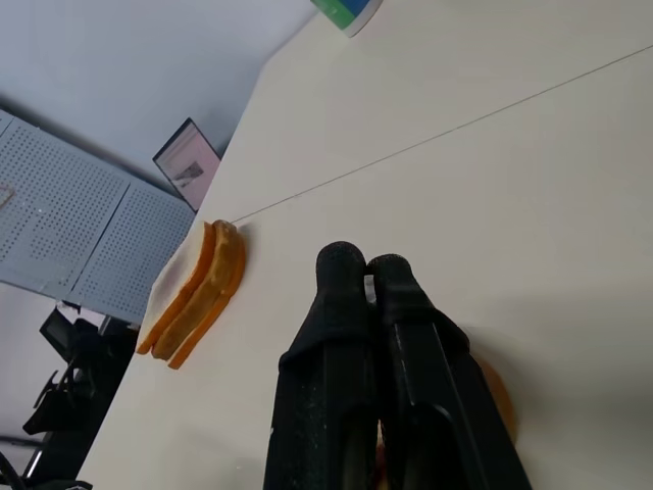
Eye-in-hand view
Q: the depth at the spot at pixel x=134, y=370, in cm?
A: 56.8
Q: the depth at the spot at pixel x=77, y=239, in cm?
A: 132.7
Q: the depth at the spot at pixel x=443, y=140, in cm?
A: 24.6
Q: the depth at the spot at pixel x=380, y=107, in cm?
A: 33.2
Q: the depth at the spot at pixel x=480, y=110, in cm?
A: 23.2
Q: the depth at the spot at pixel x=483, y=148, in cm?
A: 21.5
